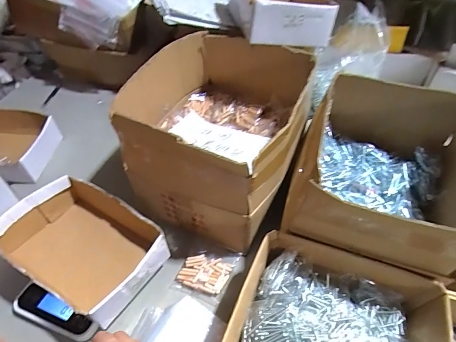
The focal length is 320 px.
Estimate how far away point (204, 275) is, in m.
0.571
